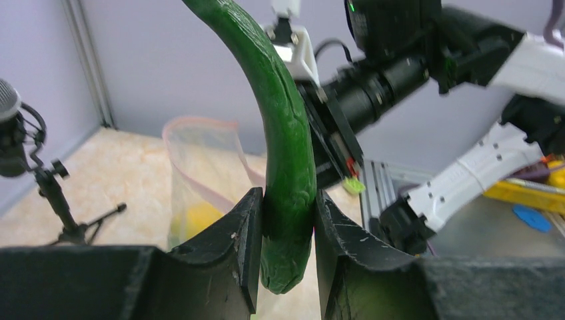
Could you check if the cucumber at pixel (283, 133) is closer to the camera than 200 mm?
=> Yes.
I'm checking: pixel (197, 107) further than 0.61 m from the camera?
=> Yes.
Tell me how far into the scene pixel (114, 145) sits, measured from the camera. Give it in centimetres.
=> 73.0 cm.
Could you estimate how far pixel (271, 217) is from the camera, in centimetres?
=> 12.5 cm.
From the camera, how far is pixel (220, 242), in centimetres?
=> 8.0 cm.
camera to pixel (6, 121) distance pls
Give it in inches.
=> 13.6 in.
